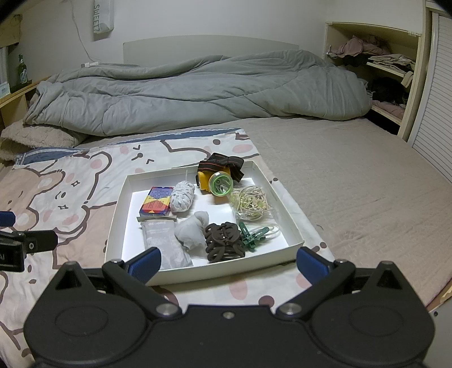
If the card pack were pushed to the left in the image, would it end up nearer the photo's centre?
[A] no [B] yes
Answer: [A] no
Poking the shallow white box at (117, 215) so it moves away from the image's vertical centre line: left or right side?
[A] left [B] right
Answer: [B] right
